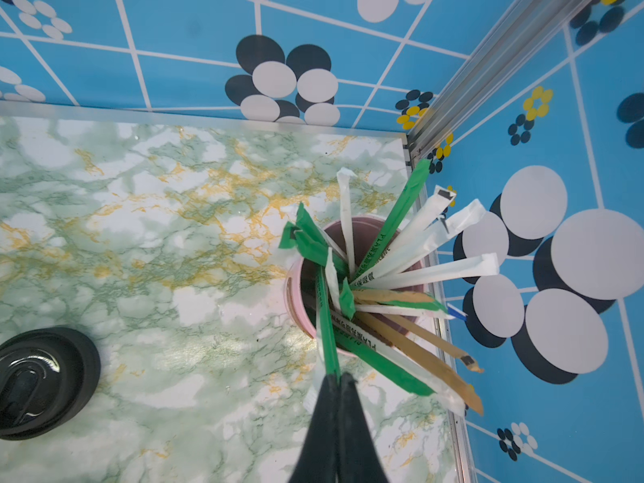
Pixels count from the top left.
camera-to-spot at pixel (x=245, y=309) distance: 33.1 centimeters
distance camera to the spot at pixel (x=243, y=149): 35.6 centimeters
distance from camera to the spot at pixel (x=548, y=297): 28.9 centimeters
the spot at pixel (x=164, y=167) z-depth: 34.3 centimeters
viewer distance to the spot at pixel (x=118, y=462): 30.0 centimeters
